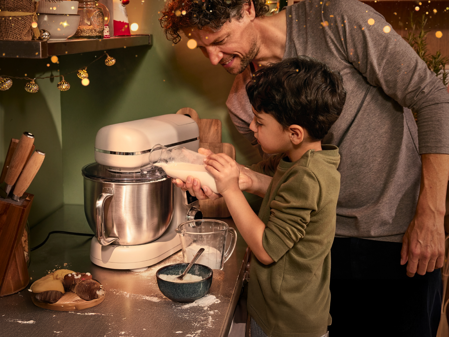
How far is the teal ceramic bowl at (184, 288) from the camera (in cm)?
90.0
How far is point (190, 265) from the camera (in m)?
0.94
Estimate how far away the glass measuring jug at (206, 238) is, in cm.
102.4
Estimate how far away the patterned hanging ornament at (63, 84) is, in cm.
107.2
